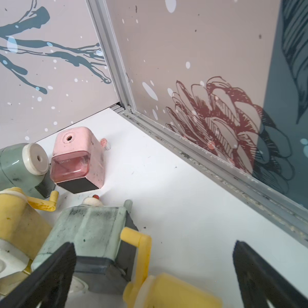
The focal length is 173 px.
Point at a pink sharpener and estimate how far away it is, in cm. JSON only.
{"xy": [79, 160], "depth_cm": 24.4}
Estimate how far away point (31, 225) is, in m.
0.190
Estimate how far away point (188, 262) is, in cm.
17.8
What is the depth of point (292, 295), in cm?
6.1
